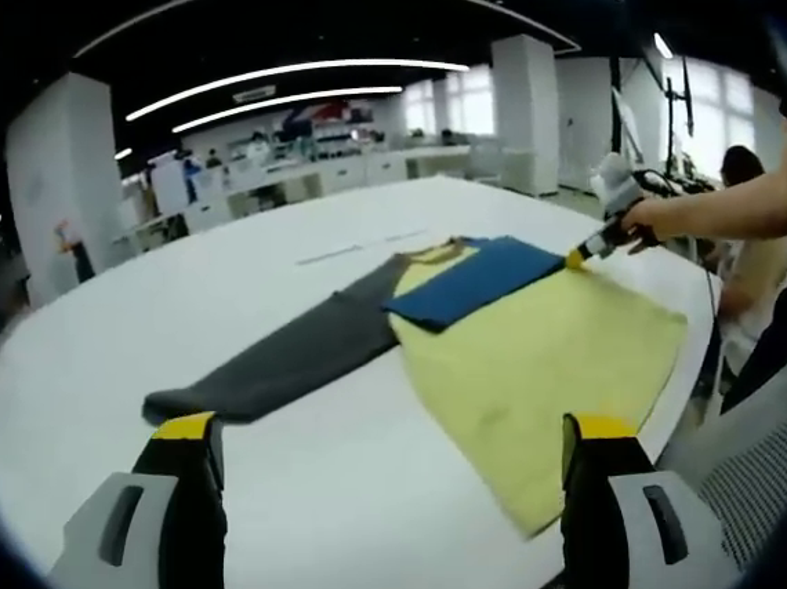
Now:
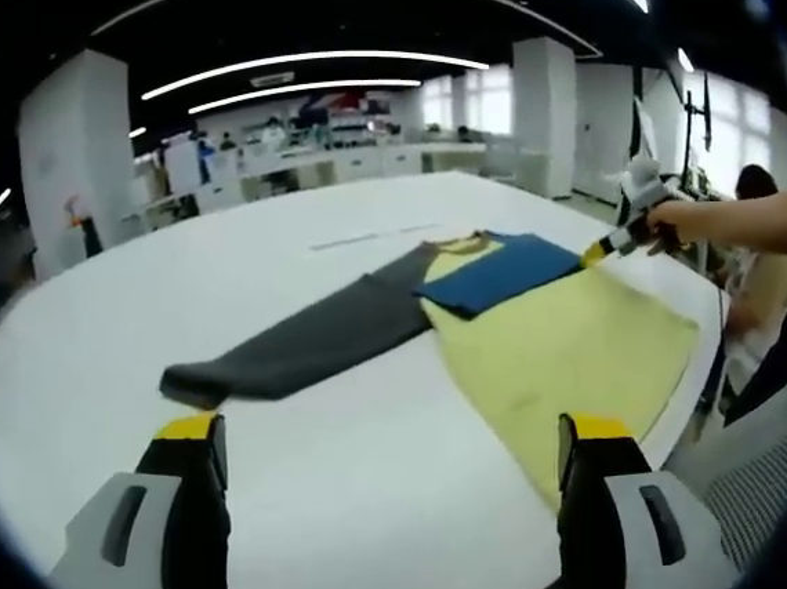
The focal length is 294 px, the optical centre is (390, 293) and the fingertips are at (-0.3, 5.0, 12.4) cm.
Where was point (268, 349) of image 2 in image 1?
[243, 371]
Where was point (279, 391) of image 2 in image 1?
[252, 413]
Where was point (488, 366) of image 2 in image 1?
[457, 379]
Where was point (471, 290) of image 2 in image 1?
[441, 301]
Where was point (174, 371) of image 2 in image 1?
[154, 398]
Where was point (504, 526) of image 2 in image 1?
[475, 544]
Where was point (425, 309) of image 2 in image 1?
[393, 325]
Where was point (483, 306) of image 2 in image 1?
[454, 318]
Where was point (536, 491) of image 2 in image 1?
[504, 512]
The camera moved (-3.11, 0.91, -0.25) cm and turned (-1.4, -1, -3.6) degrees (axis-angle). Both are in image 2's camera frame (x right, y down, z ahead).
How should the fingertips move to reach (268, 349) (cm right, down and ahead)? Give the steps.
Same point in image 1: (243, 371)
Lens distortion: too large to triangulate
Depth by eye ≈ 29.6 cm
Right of the camera ≈ -13.3 cm
Down from the camera ≈ 6.2 cm
From the fingertips = (right, down, depth) - fingertips = (-13.3, 6.2, 29.6) - (-0.3, 5.0, 12.4) = (-13.0, 1.2, 17.2) cm
Between the fingers? no
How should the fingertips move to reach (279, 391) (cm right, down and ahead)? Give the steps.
Same point in image 1: (252, 413)
Lens distortion: too large to triangulate
Depth by eye ≈ 24.6 cm
Right of the camera ≈ -10.2 cm
Down from the camera ≈ 9.0 cm
From the fingertips = (right, down, depth) - fingertips = (-10.2, 9.0, 24.6) - (-0.3, 5.0, 12.4) = (-9.9, 4.0, 12.2) cm
Between the fingers? no
